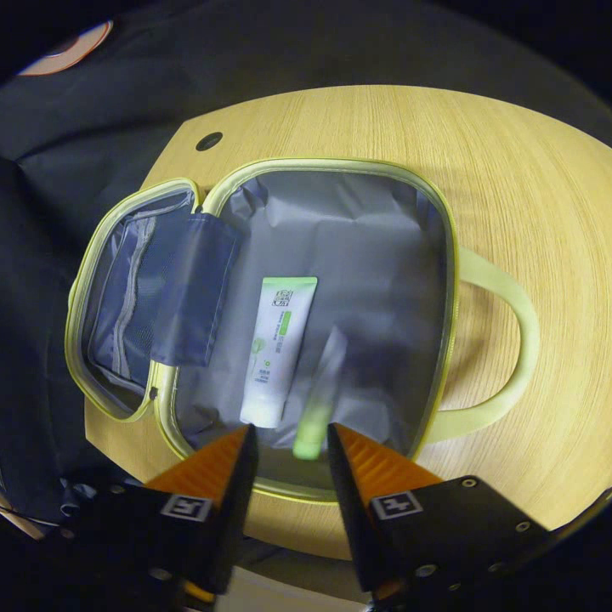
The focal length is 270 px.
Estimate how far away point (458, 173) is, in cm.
22.1
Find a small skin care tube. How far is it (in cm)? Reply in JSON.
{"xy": [286, 300], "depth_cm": 24.9}
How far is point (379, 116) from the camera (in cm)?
26.5
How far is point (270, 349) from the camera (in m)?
0.234
